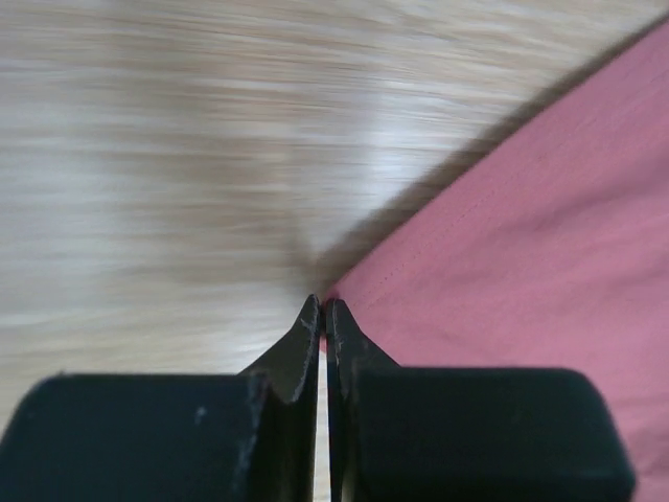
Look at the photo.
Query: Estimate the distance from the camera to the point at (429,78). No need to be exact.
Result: 130 millimeters.
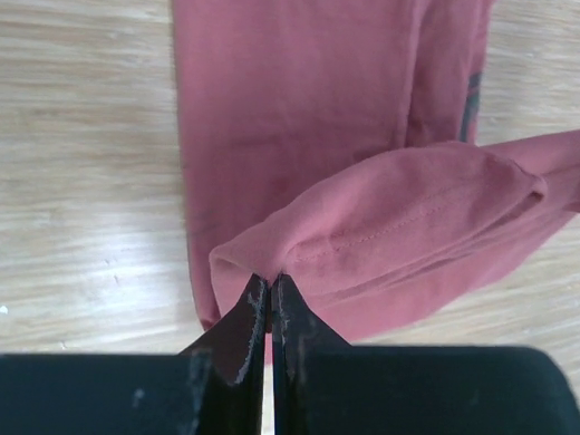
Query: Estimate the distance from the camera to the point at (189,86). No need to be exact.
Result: 240 millimeters.
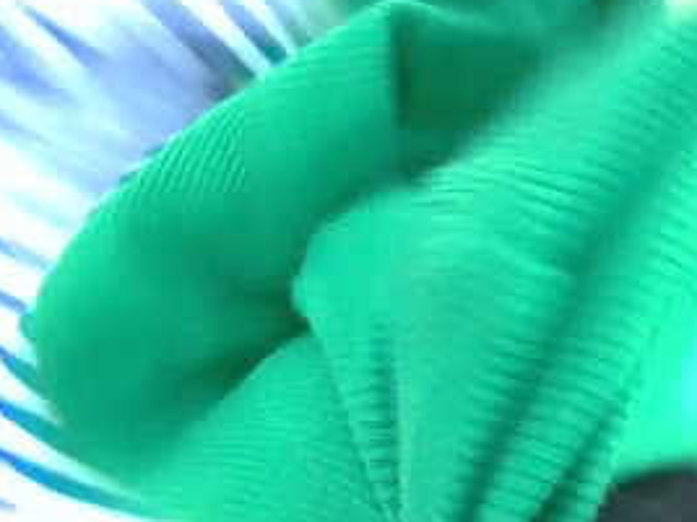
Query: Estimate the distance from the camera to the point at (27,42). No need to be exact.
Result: 283 millimeters.
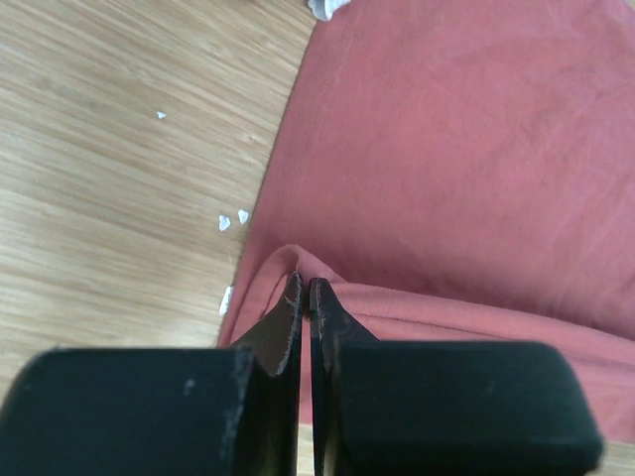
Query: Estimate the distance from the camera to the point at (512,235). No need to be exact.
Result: 285 millimeters.
